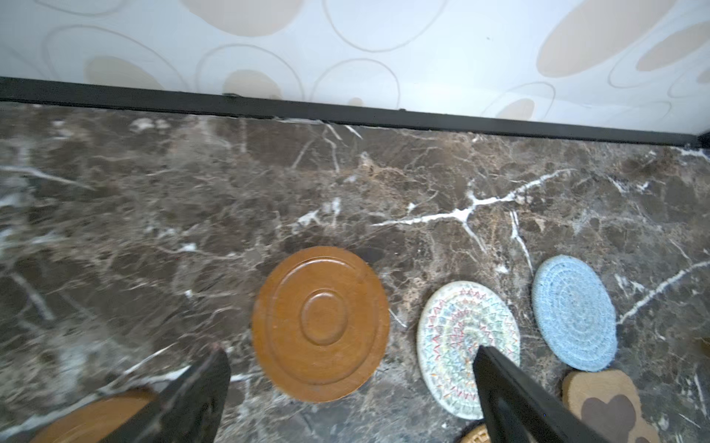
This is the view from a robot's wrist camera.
Q: Tell me how to nudge the arm so it's aiming right at the grainy paw-shaped coaster @ (600, 395). [centimeters] Answer in JSON. Use signs: + is right and up.
A: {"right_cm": 24.5, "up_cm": -16.3}
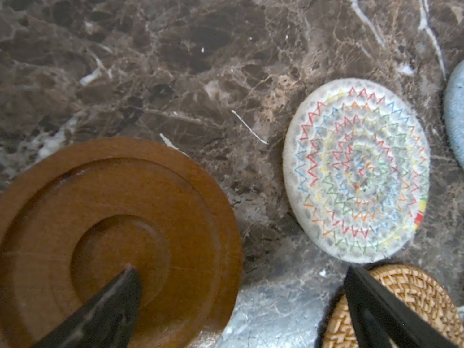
Q: Tell me how to nudge the arm so it's aiming right at the round rattan coaster @ (417, 289). [centimeters] Answer in JSON. Use signs: + is right and up.
A: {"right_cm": 11.1, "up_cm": -3.7}
